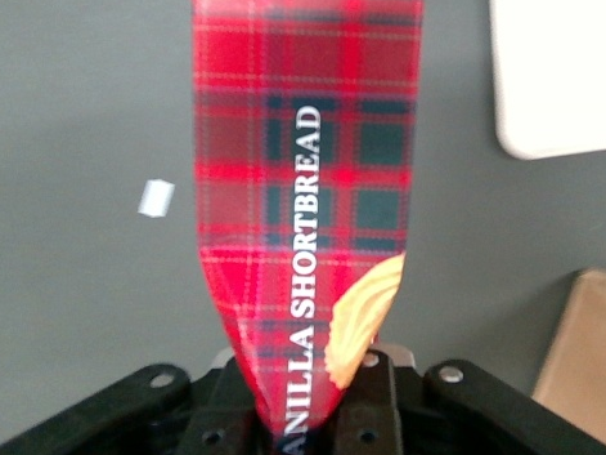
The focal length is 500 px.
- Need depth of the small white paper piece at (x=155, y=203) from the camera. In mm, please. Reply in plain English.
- The camera sees the small white paper piece at (x=155, y=203) at a depth of 489 mm.
